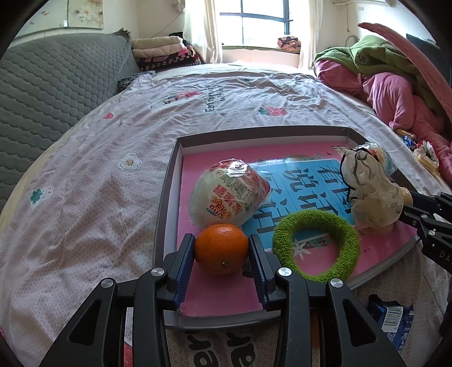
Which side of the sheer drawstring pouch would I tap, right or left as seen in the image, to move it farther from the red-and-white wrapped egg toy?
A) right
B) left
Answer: B
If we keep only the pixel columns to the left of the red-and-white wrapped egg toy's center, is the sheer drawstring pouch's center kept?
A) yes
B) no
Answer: B
